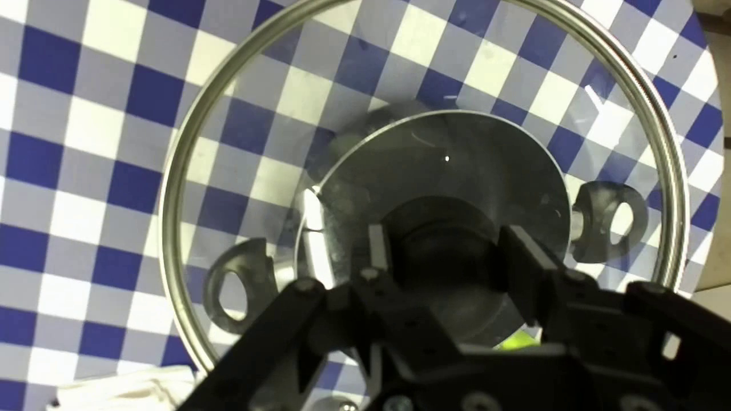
Q: Please tell me the depth of the spot located at x=446, y=259 as seen from the camera. Answer in inches.
A: 6.0 inches.
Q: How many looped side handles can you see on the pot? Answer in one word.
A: Two
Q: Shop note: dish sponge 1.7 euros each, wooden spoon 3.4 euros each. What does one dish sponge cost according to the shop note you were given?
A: 1.7 euros
Q: How far off is the spot located at x=446, y=259 from pixel x=66, y=35? Answer in inches.
A: 14.2 inches.
Q: How far into the scene is pixel x=599, y=306, counting from the camera? Answer in inches.
A: 4.2 inches.
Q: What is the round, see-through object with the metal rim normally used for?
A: It is normally used to cover a pot or pan while cooking.
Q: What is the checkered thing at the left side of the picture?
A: It is a blue and white checkered tablecloth.
